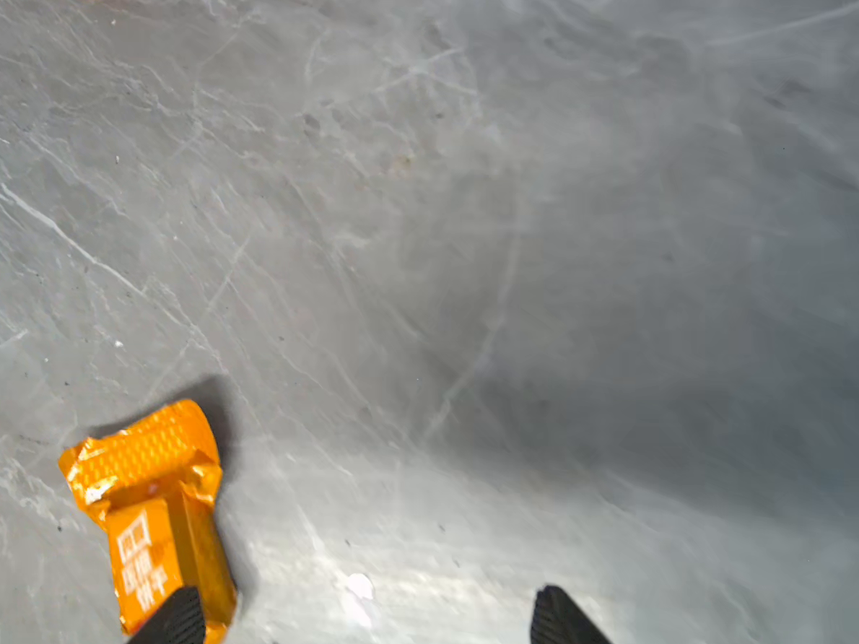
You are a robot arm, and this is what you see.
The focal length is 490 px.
How far am I from the small orange packet at x=144, y=476, measured at the fingertips? Use centimeters.

12.0 centimeters

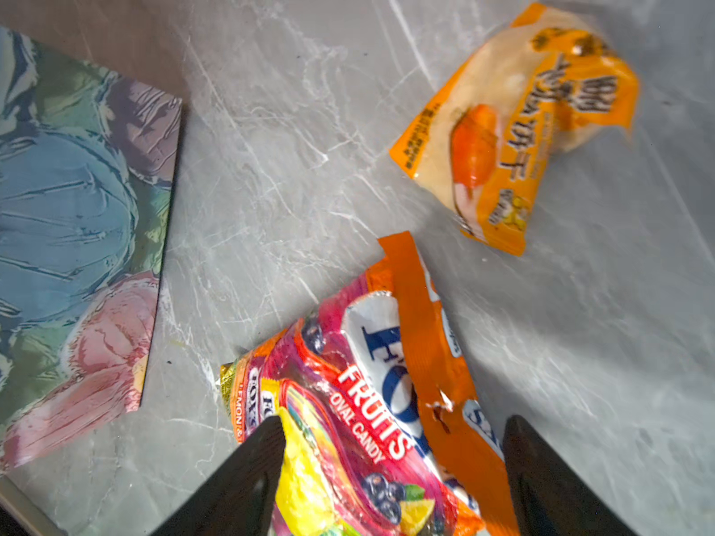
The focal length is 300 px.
How far am I from the orange packet at x=544, y=86, measured at the fingertips? Use centimeters.

12.2 centimeters

